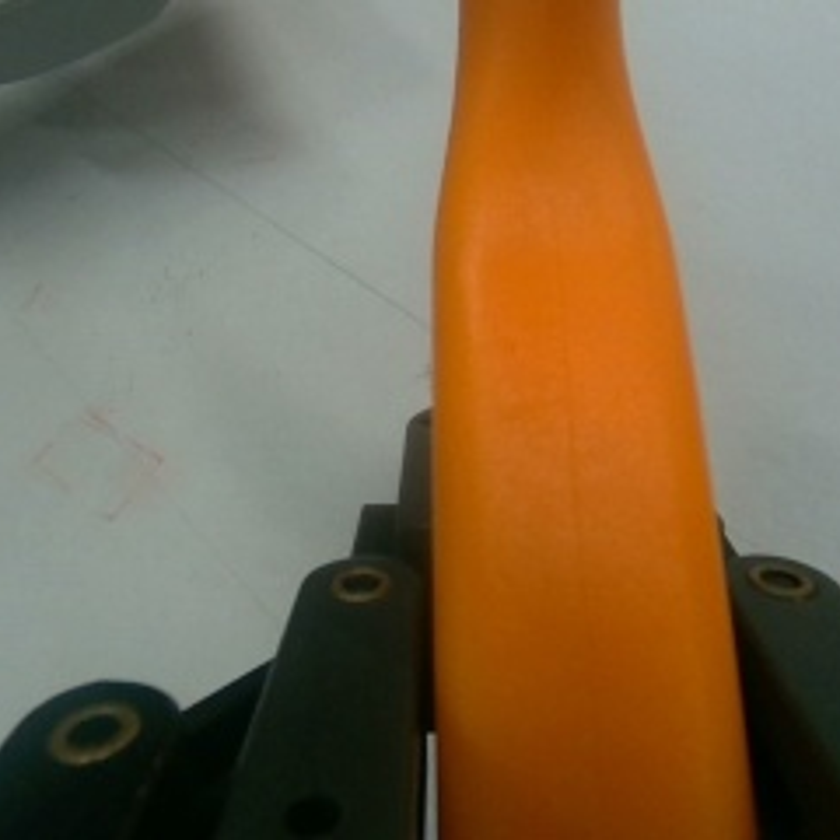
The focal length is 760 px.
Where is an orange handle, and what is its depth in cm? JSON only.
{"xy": [589, 708], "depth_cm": 6.4}
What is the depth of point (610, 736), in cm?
6.3
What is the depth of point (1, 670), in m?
0.20
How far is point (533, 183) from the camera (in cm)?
8.4
